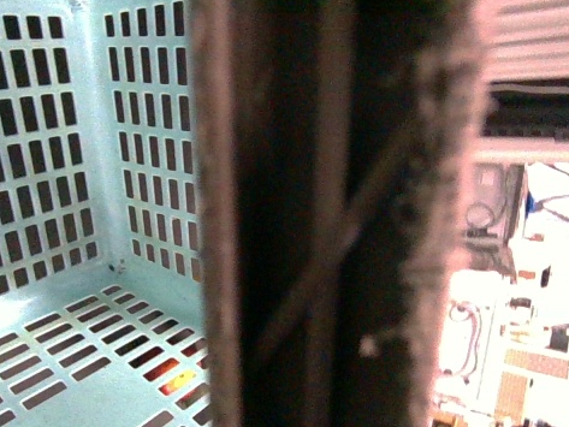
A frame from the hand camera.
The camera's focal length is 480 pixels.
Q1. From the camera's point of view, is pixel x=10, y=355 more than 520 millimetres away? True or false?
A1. false

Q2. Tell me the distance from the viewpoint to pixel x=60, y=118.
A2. I'd say 303 millimetres.

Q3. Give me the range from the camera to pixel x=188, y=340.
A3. Around 304 millimetres.

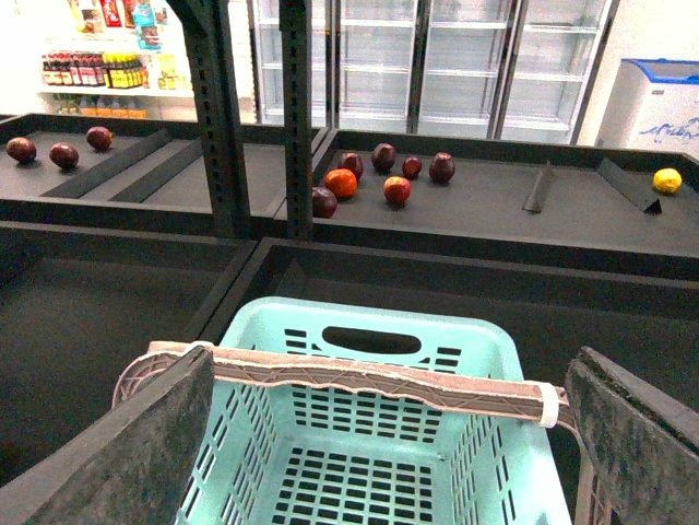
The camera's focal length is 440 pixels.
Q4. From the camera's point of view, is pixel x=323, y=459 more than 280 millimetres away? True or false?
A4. true

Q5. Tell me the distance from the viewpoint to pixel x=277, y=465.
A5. I'd say 524 millimetres.

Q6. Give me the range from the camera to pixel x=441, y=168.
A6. Around 1339 millimetres.

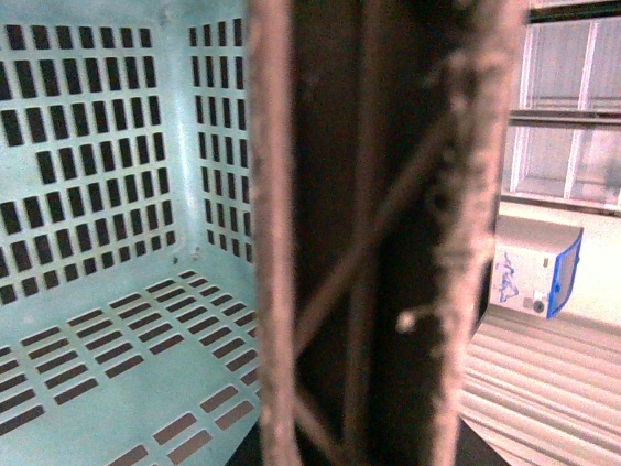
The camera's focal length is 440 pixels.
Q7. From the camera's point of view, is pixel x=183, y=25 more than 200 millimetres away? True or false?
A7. true

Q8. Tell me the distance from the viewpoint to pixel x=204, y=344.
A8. I'd say 276 millimetres.

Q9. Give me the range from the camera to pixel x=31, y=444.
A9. Around 213 millimetres.

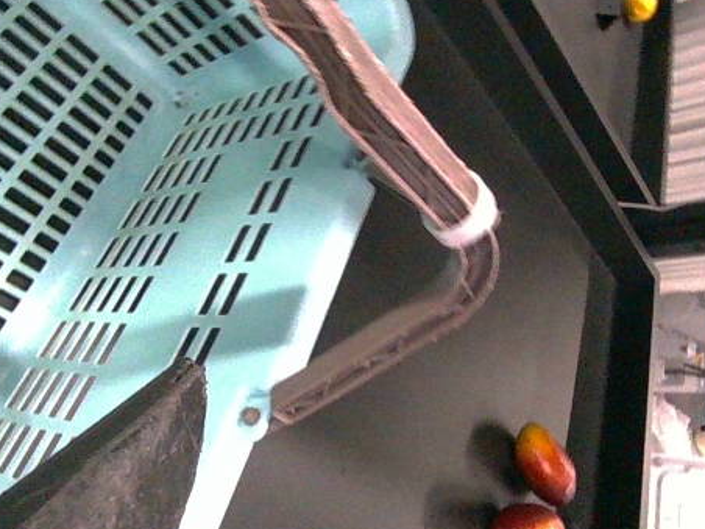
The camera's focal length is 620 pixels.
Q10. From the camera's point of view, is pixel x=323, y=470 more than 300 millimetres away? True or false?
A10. true

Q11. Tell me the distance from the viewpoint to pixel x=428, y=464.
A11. I'd say 637 millimetres.

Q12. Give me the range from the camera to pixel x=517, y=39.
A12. Around 764 millimetres.

